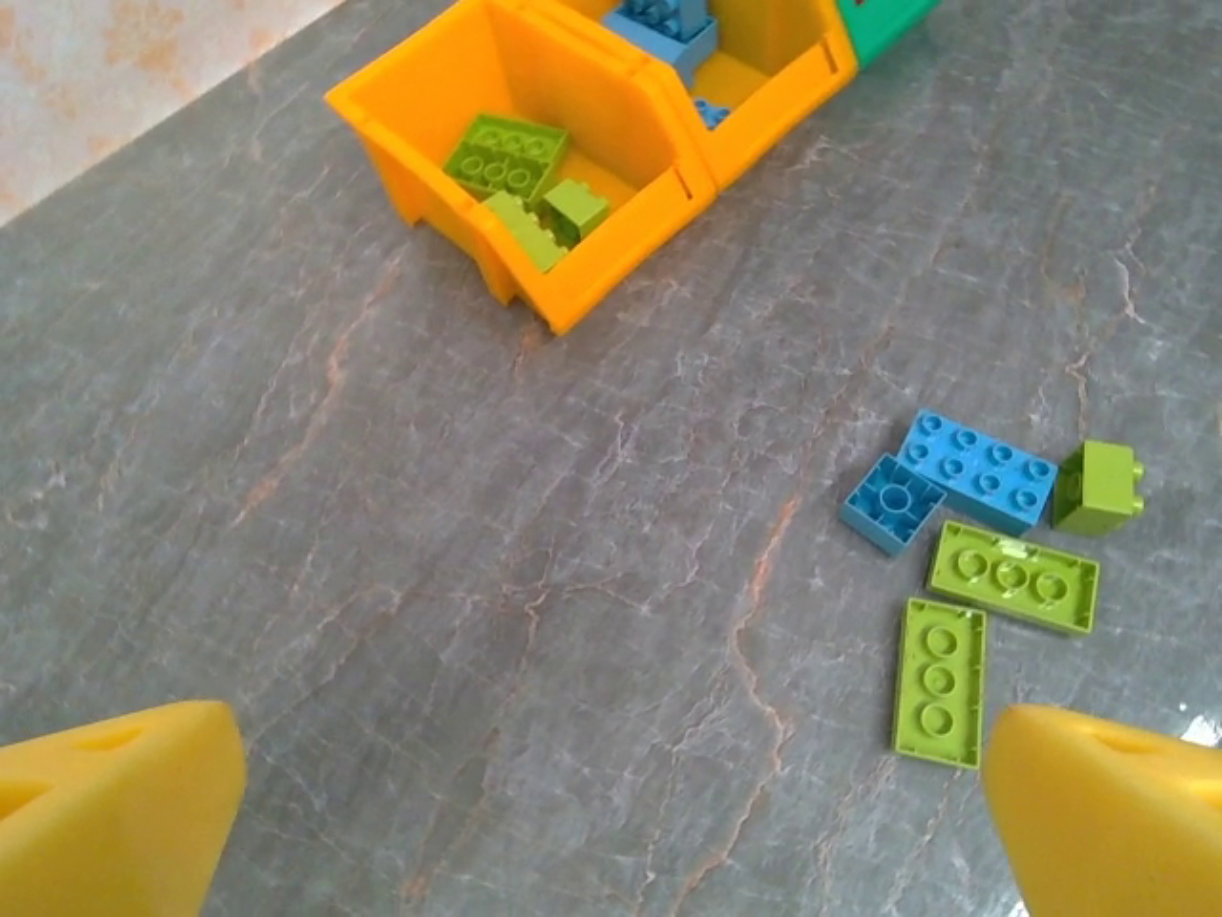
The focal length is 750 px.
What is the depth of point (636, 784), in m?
0.32
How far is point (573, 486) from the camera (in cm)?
37.6
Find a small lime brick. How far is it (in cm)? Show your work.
Pixel: (1098, 484)
Edge pixels: (1095, 440), (1095, 533)
Apparent size = 533 - 440 = 93 px
True size ≈ 4.1 cm
Distance = focal length · true size / apparent size = 750 · 4.1 / 93 = 33.1 cm
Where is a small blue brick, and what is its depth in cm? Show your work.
Pixel: (892, 505)
Edge pixels: (866, 537), (913, 474)
Apparent size = √((913 - 866)² + (537 - 474)²) = 79 px
True size ≈ 3.6 cm
Distance = focal length · true size / apparent size = 750 · 3.6 / 79 = 34.2 cm
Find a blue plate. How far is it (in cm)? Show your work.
Pixel: (978, 469)
Edge pixels: (959, 511), (990, 437)
Apparent size = √((990 - 959)² + (511 - 437)²) = 80 px
True size ≈ 3.7 cm
Distance = focal length · true size / apparent size = 750 · 3.7 / 80 = 34.7 cm
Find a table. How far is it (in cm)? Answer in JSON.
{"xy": [480, 633], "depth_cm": 35.1}
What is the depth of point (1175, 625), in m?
0.32
